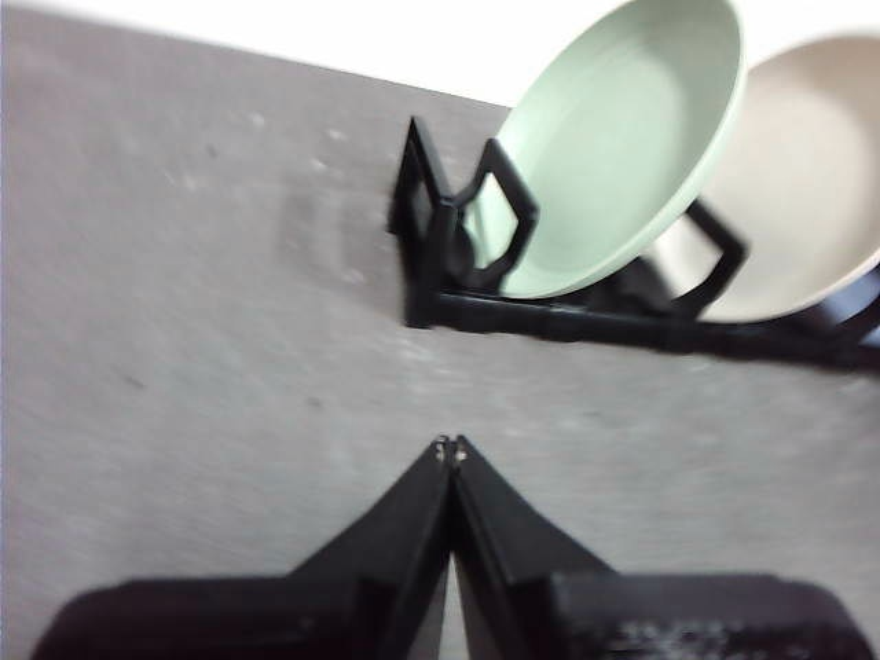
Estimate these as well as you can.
1. I'm trying to aim at the green plate @ (612, 138) — tell me the sideways and up/down shift. Measure in mm. Reply in plain English.
Jog 97 millimeters right and 49 millimeters up.
2. How far forward along the gripper's axis does the rack @ (630, 310) sit relative to the gripper's fingertips, in mm? Reply in plain English.
That'd be 277 millimeters.
3. how far do the fingers have to go forward to get to the green plate @ (612, 138)
Measure in mm. Reply in plain English.
Close to 276 millimeters.
4. Estimate the left/right move needed to align the gripper with the rack @ (630, 310). Measure in mm. Reply in plain English.
About 119 millimeters right, I think.
